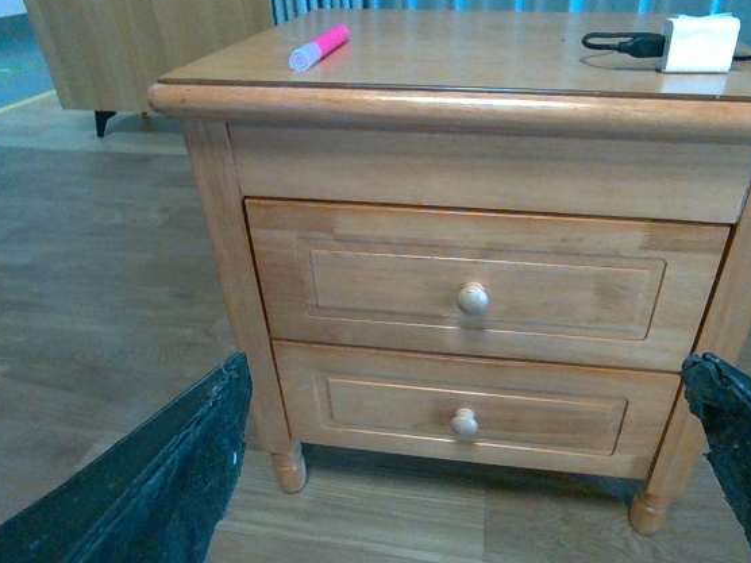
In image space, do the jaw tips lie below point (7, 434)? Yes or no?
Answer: no
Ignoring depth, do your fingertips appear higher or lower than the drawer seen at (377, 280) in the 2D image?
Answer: lower
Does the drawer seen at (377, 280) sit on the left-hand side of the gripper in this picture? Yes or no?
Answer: yes
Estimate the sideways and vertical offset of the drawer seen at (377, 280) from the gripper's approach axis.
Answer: 4.3 centimetres left, 18.2 centimetres down
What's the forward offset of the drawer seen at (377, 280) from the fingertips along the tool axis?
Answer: 30.1 centimetres
